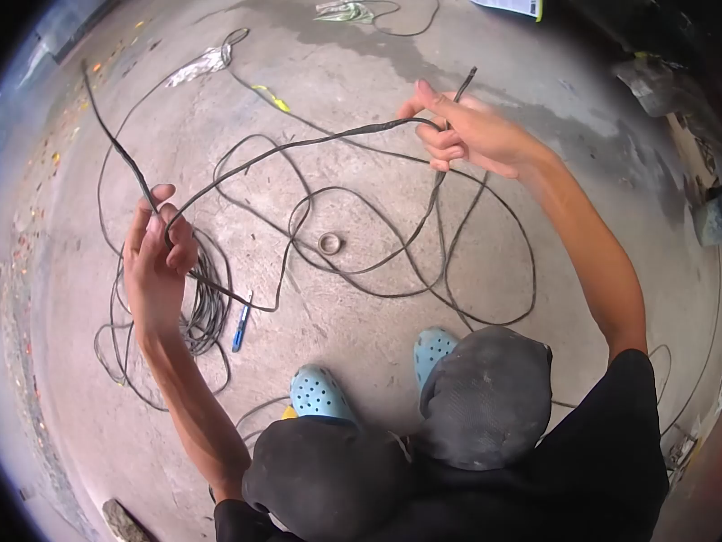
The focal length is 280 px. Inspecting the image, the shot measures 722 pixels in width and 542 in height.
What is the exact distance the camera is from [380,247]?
65.8 cm

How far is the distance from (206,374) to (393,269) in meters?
0.544

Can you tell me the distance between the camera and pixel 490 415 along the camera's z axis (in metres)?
0.163

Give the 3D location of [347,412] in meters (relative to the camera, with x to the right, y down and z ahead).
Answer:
(-0.034, 0.315, 0.567)

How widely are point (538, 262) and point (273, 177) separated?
0.750 metres

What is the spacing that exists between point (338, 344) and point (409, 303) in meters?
0.188

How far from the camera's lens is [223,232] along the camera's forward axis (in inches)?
25.41

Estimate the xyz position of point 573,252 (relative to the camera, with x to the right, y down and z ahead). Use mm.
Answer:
(233, -22, 242)

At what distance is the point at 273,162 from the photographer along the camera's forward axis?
676mm

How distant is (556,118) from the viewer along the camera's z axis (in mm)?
708

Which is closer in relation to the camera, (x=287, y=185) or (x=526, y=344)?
(x=526, y=344)

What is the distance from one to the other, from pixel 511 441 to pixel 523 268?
60.9 centimetres

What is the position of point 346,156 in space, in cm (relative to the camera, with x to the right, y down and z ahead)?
(-4.1, -29.9, 68.6)

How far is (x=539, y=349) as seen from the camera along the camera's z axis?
7.64 inches

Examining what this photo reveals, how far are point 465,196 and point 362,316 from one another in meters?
0.405

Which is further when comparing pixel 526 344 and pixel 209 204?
pixel 209 204

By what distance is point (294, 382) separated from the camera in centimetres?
56.2

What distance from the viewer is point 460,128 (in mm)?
206

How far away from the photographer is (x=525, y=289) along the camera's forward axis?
2.123 ft

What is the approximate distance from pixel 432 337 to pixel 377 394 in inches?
7.56
